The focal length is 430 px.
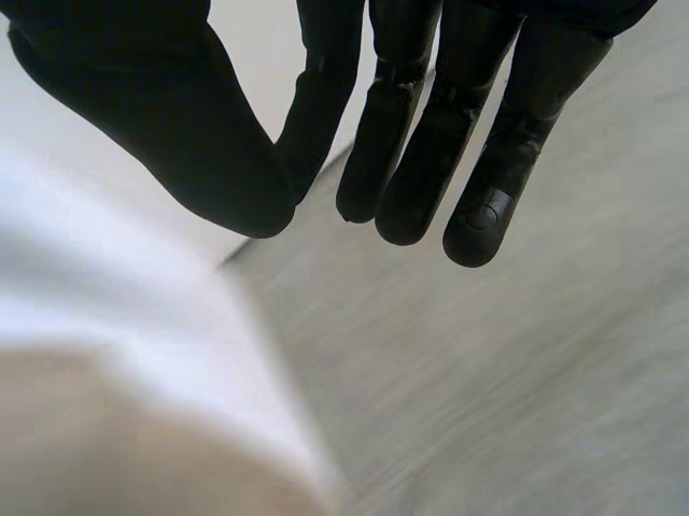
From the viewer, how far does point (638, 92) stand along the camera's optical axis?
2.186 ft

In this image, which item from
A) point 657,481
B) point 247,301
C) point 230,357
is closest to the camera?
point 657,481

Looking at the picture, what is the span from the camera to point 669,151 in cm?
60.9

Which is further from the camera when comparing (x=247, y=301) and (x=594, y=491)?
(x=247, y=301)

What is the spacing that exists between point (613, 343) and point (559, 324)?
67 mm

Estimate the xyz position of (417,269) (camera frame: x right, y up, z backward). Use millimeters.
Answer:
(130, -25, -725)

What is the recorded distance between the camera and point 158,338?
55.4 cm

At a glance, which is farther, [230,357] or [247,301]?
[247,301]

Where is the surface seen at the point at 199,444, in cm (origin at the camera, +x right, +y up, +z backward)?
(-16.4, -22.1, -48.9)

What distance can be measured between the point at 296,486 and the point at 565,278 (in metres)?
0.474

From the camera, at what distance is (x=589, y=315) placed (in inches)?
22.44

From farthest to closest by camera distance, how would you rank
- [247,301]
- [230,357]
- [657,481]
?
1. [247,301]
2. [230,357]
3. [657,481]

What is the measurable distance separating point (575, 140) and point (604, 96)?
93 mm

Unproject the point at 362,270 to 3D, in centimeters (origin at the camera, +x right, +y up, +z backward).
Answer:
(3.9, -2.9, -77.7)

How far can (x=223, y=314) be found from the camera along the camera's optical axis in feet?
2.504

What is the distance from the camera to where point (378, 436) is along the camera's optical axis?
63.9 centimetres

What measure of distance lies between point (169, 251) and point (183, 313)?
17.2cm

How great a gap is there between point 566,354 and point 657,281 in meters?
0.149

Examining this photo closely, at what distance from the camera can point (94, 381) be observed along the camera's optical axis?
0.429 metres

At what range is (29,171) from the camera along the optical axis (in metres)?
0.570

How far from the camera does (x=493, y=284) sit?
2.136 ft

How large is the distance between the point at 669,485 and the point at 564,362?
0.160 m

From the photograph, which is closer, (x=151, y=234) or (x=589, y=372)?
(x=589, y=372)
